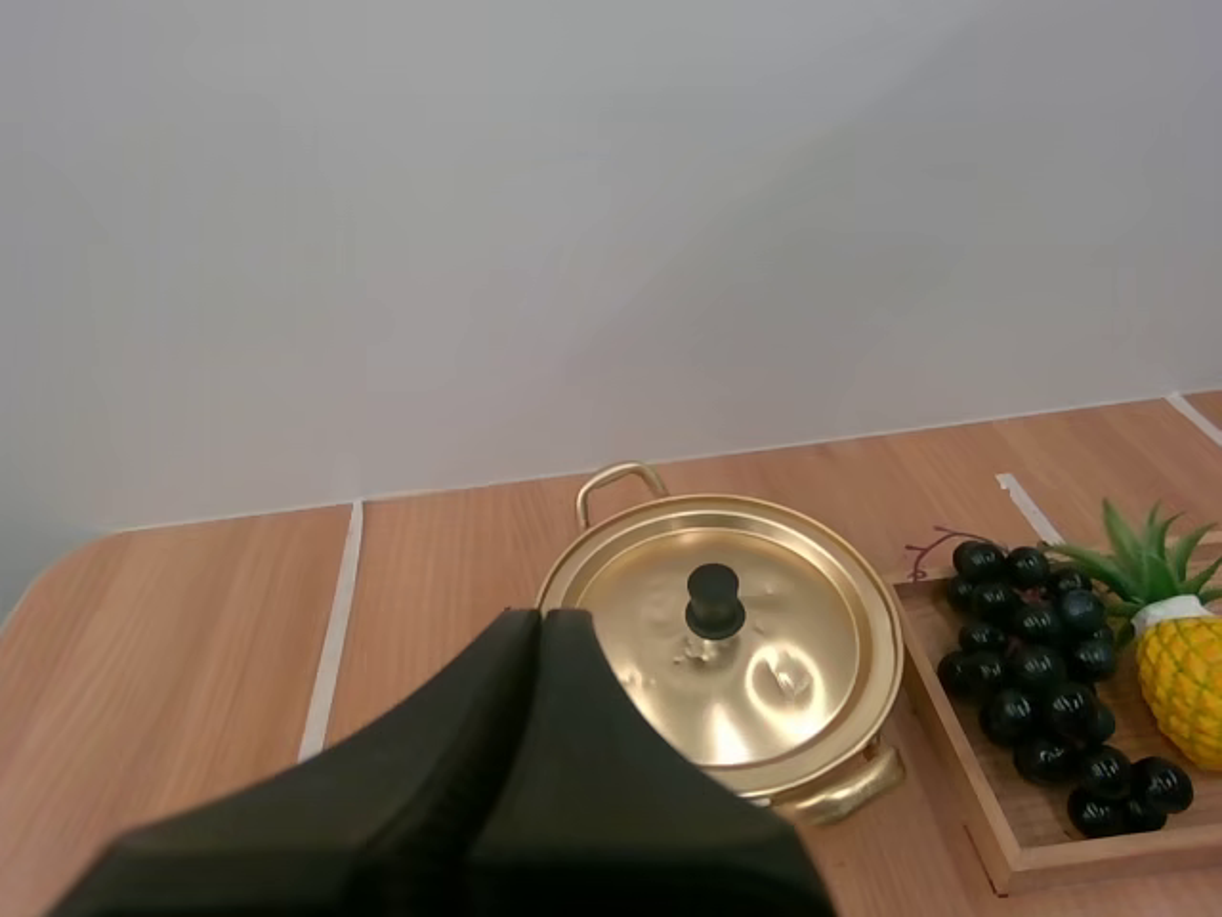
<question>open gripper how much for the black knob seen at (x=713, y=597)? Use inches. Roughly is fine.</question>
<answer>I'd say 1 inch.</answer>
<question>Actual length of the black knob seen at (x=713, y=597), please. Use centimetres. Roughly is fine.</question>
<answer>It's 3 centimetres long.</answer>
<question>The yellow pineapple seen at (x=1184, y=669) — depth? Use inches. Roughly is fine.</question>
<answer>It's 13 inches away.</answer>
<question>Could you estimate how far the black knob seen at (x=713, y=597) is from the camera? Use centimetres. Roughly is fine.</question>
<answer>Looks like 32 centimetres.</answer>
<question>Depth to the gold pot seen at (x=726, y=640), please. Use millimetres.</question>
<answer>It's roughly 333 millimetres from the lens.</answer>
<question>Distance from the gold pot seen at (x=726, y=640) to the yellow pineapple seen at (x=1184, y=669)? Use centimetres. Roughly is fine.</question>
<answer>Somewhere around 20 centimetres.</answer>
